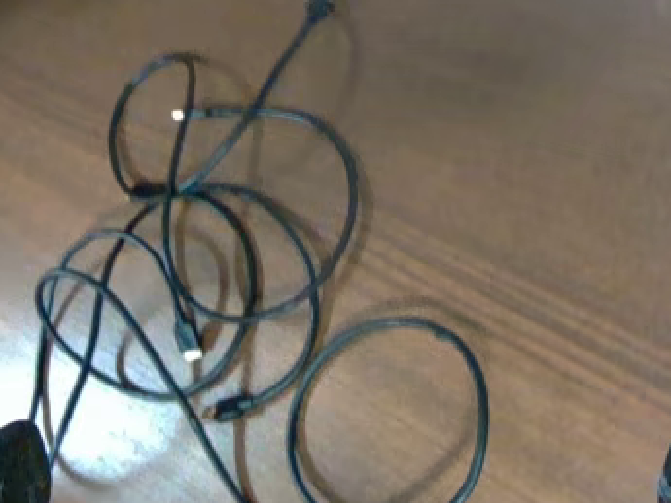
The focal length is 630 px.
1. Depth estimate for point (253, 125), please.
roughly 18.7 in
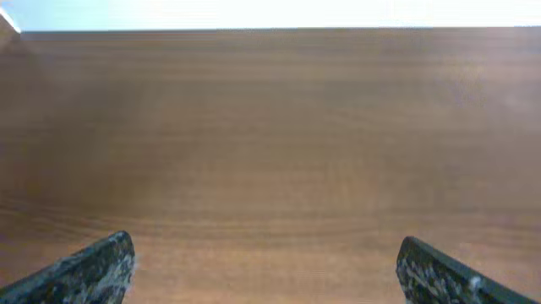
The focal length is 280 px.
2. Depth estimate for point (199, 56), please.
roughly 20.0 in
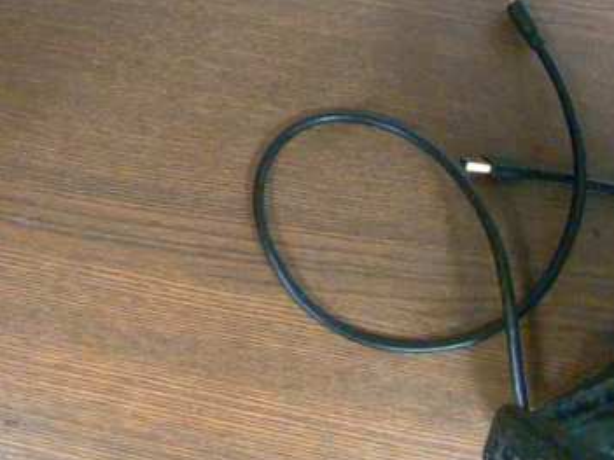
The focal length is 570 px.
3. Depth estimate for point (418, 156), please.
roughly 12.5 in
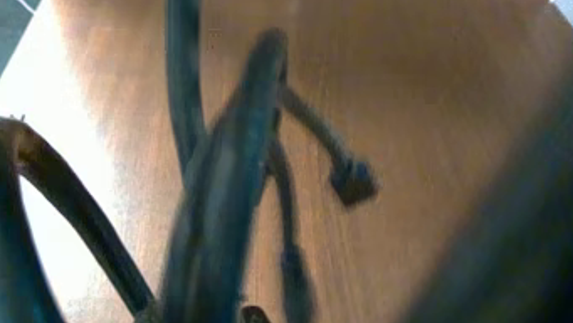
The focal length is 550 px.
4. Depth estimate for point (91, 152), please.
roughly 22.7 in
